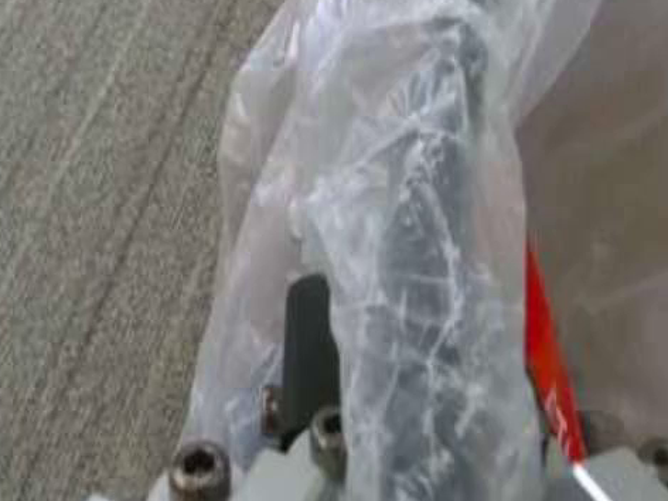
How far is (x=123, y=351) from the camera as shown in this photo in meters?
0.500

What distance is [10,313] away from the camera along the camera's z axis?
19.70 inches

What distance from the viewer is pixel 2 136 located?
556mm

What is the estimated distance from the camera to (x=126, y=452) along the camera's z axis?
0.472 metres

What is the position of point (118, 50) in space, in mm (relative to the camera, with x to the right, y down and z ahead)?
(-189, -132, 604)

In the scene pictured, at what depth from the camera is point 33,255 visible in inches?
20.49

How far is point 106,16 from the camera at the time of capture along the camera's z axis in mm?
618

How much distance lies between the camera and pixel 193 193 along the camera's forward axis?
1.834ft

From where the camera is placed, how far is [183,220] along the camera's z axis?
0.549 meters

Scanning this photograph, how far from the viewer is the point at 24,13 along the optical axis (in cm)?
60.8
